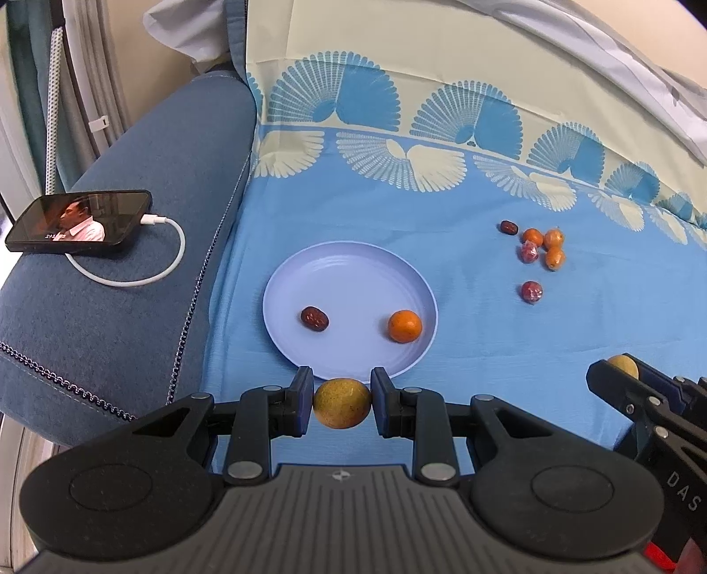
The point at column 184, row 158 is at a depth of 35 cm.
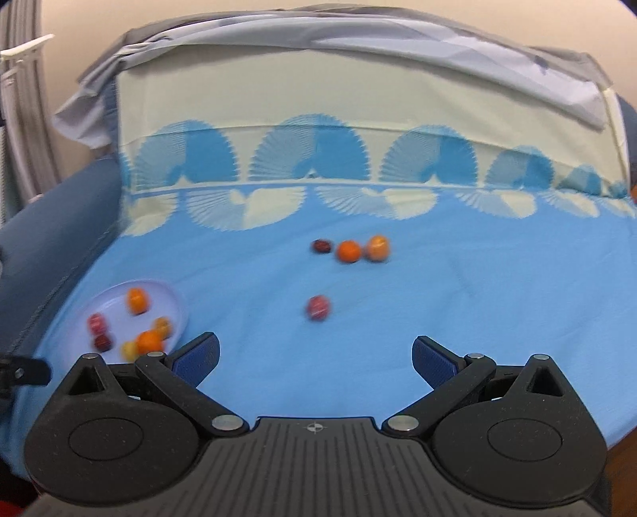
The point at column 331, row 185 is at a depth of 67 cm.
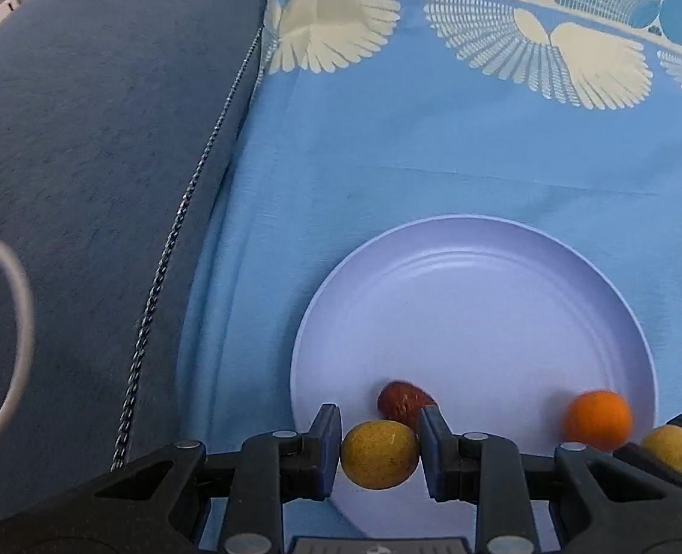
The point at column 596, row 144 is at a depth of 33 cm.
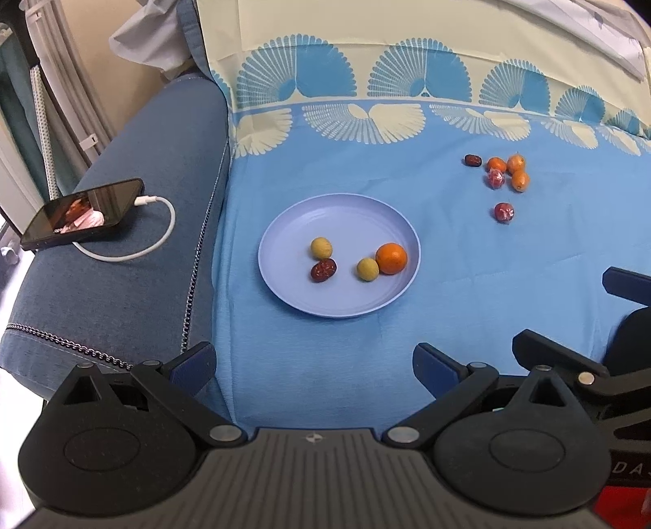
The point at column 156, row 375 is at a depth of 8 cm.
